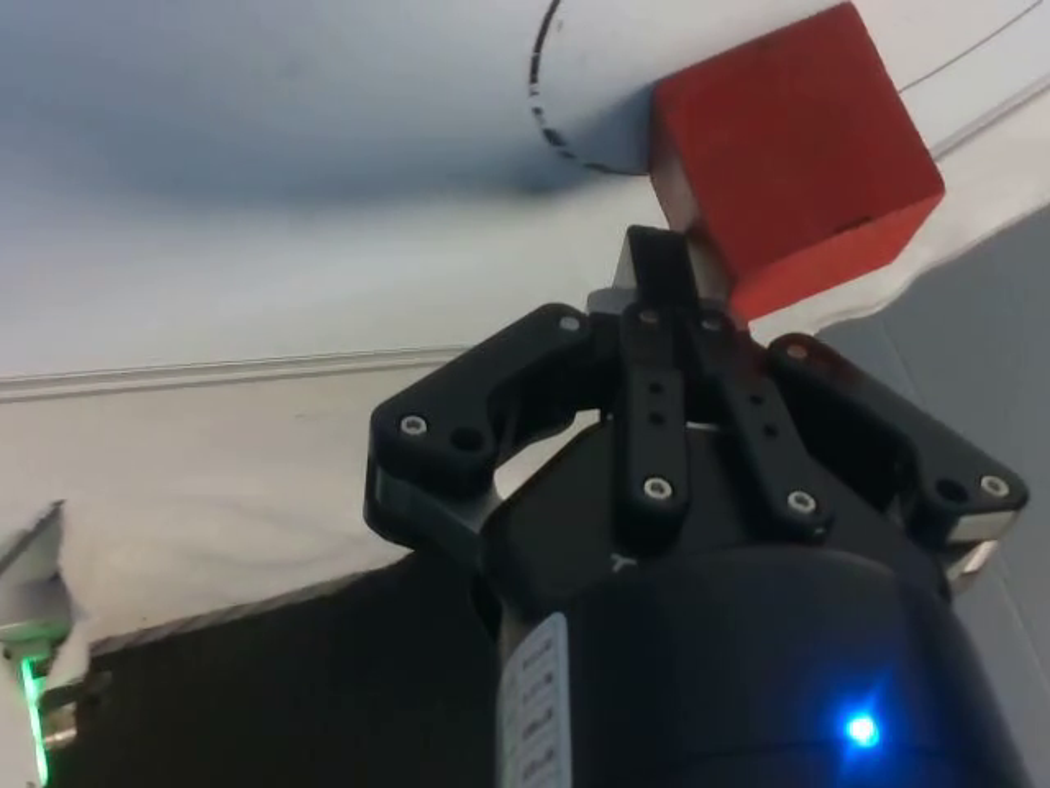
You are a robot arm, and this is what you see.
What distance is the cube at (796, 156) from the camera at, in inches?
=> 8.4
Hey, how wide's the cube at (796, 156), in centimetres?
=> 4.7
